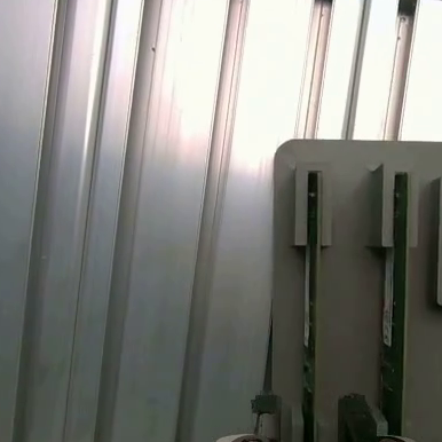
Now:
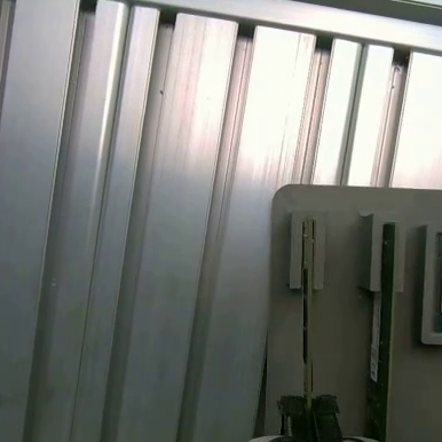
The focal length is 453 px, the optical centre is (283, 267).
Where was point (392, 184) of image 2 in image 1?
[401, 139]
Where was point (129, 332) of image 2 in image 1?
[125, 303]
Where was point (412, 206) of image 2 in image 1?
[424, 160]
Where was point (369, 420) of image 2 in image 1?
[382, 390]
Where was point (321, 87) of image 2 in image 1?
[322, 40]
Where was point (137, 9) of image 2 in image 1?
out of view
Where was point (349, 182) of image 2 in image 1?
[355, 138]
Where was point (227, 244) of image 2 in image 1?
[227, 206]
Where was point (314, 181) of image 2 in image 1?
[318, 137]
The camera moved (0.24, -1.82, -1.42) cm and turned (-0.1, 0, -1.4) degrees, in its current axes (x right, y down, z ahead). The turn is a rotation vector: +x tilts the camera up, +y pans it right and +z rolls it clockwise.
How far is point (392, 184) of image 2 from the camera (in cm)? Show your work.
Match in image 1: (401, 139)
Lens distortion: small
Corrected for the turn = (401, 139) rotated by (0.1, 0, 1.4) degrees = (404, 141)
Shift in y = 141 − 184 = -43 px
Pixels from centre = 141 − 267 = -126 px
Depth = (focal length × move down − pixels from centre × move ahead) / shift = (453 × (-1.82) − (-126) × (-1.42)) / (-43) = (-824.46 − 178.92) / (-43) = -1003.38 / (-43) = 23.3 cm
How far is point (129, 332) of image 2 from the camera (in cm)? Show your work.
Match in image 1: (125, 303)
Lens distortion: small
Corrected for the turn = (125, 303) rotated by (0.1, 0, 1.4) degrees = (124, 298)
Shift in y = 298 − 332 = -34 px
Pixels from centre = 298 − 267 = 31 px
Depth = (focal length × move down − pixels from centre × move ahead) / shift = (453 × (-1.82) − 31 × (-1.42)) / (-34) = (-824.46 − (-44.02)) / (-34) = -780.44 / (-34) = 23.0 cm
